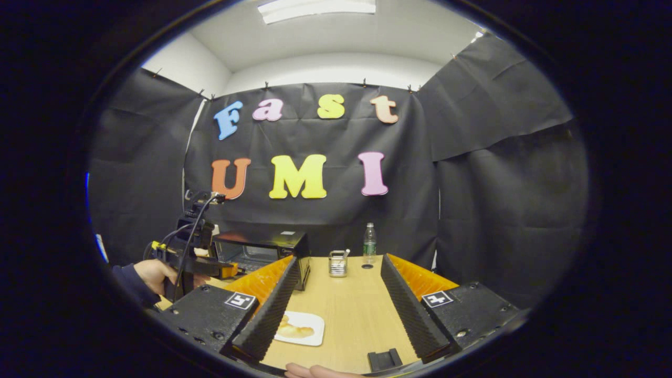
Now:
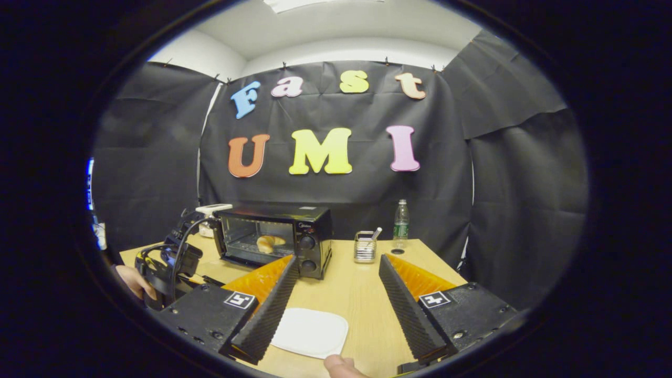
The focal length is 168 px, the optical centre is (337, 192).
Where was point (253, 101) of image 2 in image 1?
[235, 122]
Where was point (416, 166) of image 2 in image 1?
[384, 190]
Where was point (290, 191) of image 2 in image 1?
[270, 213]
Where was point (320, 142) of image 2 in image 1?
[297, 168]
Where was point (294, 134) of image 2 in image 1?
[273, 159]
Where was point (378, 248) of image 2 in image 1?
[350, 263]
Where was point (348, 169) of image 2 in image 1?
[323, 194]
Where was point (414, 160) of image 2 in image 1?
[383, 185]
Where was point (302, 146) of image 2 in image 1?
[281, 172]
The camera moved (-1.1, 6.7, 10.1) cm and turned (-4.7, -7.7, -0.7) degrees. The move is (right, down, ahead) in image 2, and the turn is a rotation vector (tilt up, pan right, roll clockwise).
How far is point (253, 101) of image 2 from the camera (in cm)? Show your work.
Same point in image 1: (235, 122)
Lens distortion: too large to triangulate
Depth ≈ 94.4 cm
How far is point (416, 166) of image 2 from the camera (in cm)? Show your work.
Same point in image 1: (384, 190)
Lens distortion: too large to triangulate
Depth ≈ 82.6 cm
